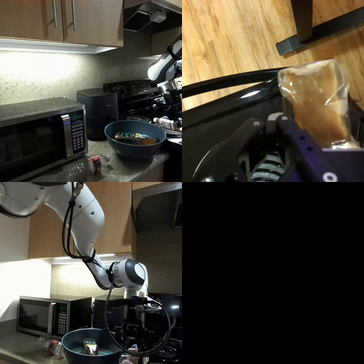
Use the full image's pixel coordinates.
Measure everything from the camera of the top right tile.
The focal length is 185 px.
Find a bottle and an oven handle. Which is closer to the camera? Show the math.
Bottle: pixel (317, 101), depth ≈ 15.6 cm
Oven handle: pixel (198, 83), depth ≈ 37.2 cm
Comparison: 15.6 < 37.2
Closer: bottle
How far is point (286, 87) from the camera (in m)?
0.16
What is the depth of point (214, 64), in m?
1.24
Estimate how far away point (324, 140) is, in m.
0.15
